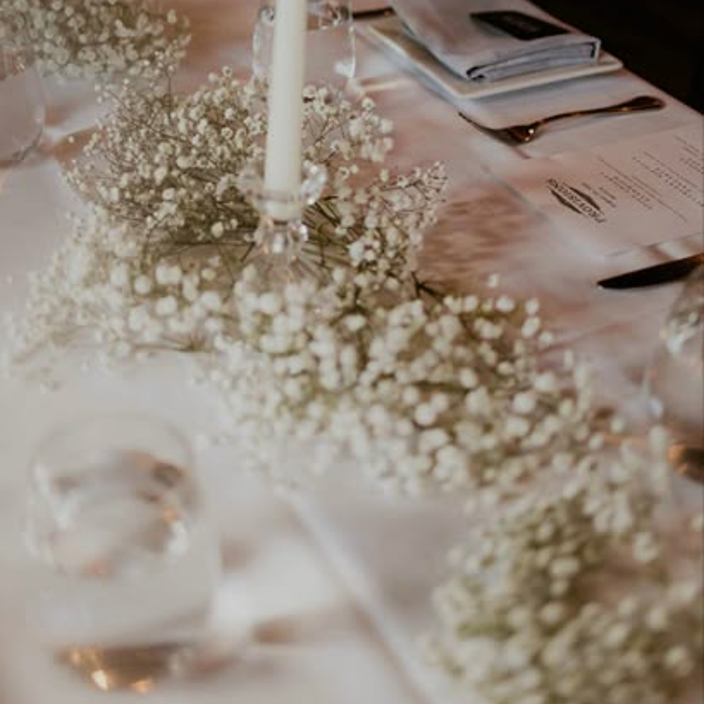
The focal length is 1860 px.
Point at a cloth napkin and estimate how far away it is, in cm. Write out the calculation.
Location: (484, 38)
Edge pixels: (393, 7), (598, 57)
Size in the image = √((598 − 393)² + (57 − 7)²) = 211 px
Physical size ≈ 16.0 cm
Depth = focal length × physical size / size in the image = 1860 × 16.0 / 211 = 141.0 cm
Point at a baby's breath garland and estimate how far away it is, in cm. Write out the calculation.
Location: (324, 319)
Edge pixels: (76, 169), (577, 448)
Size in the image = √((577 − 76)² + (448 − 169)²) = 573 px
Physical size ≈ 32.4 cm
Depth = focal length × physical size / size in the image = 1860 × 32.4 / 573 = 105.2 cm
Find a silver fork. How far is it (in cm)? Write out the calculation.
Location: (575, 112)
Edge pixels: (470, 124), (661, 100)
Size in the image = √((661 − 470)² + (124 − 100)²) = 193 px
Physical size ≈ 13.7 cm
Depth = focal length × physical size / size in the image = 1860 × 13.7 / 193 = 132.0 cm
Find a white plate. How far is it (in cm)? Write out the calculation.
Location: (472, 88)
Edge pixels: (358, 26), (620, 67)
Size in the image = √((620 − 358)² + (67 − 26)²) = 265 px
Physical size ≈ 20.3 cm
Depth = focal length × physical size / size in the image = 1860 × 20.3 / 265 = 142.5 cm
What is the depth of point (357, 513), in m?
0.984
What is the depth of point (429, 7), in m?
1.463
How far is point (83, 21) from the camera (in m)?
1.372
